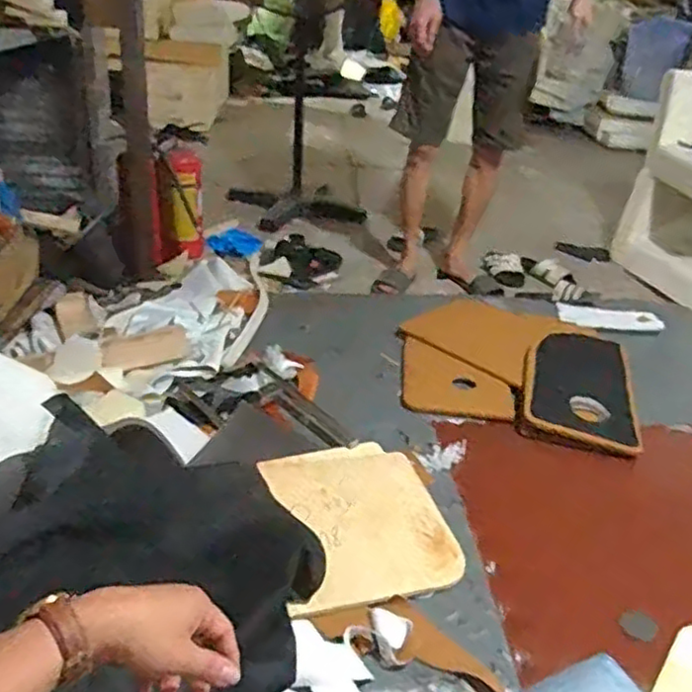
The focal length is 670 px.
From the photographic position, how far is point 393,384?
1.583m

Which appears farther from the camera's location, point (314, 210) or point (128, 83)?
point (314, 210)

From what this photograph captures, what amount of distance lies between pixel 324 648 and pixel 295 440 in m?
0.448

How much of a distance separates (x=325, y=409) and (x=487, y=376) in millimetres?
406

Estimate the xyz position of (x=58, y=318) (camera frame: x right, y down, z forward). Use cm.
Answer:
(-72.2, -6.8, 168.1)

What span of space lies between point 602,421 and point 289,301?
864 millimetres

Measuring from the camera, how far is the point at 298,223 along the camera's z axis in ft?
8.324

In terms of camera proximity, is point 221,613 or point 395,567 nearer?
point 221,613

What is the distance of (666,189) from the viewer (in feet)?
7.300

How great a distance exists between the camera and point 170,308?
162.8cm

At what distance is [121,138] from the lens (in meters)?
1.972

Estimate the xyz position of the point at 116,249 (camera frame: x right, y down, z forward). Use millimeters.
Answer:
(-694, -291, 2020)

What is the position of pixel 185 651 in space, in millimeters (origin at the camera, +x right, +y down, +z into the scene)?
(-125, 238, 520)

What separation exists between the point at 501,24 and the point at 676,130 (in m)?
0.814

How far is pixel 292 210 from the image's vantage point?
2585mm

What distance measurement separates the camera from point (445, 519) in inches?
46.32

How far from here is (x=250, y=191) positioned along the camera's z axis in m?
2.683

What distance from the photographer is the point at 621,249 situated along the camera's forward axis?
230.7cm

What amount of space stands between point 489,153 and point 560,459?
110.6 cm

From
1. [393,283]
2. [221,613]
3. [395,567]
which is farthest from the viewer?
[393,283]

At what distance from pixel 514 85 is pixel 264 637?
1648 millimetres

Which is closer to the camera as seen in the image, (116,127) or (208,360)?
(208,360)

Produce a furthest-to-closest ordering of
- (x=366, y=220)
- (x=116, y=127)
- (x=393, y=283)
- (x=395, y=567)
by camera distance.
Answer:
(x=366, y=220), (x=393, y=283), (x=116, y=127), (x=395, y=567)
